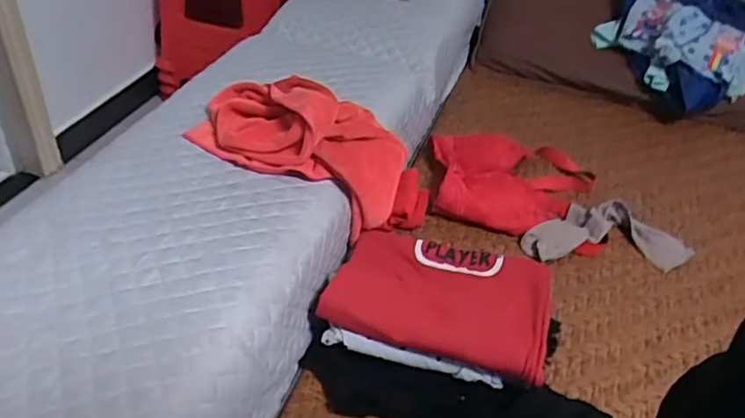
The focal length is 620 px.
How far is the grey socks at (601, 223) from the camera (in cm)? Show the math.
Opposite edges: (521, 236), (695, 252)
True size ≈ 26.2 cm
Size in pixels = sqrt((695 - 521)^2 + (252 - 236)^2) = 175 px
Distance from the camera = focal length * true size / size in pixels = 620 * 26.2 / 175 = 92.8 cm
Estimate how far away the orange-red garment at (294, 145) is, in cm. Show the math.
Opposite edges: (221, 90), (423, 219)
True size ≈ 29.6 cm
Size in pixels = sqrt((423 - 221)^2 + (219 - 90)^2) = 240 px
Distance from the camera = focal length * true size / size in pixels = 620 * 29.6 / 240 = 76.5 cm
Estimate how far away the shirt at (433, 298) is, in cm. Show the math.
Opposite edges: (325, 286), (546, 350)
True size ≈ 26.3 cm
Size in pixels = sqrt((546 - 325)^2 + (350 - 286)^2) = 230 px
Distance from the camera = focal length * true size / size in pixels = 620 * 26.3 / 230 = 70.9 cm
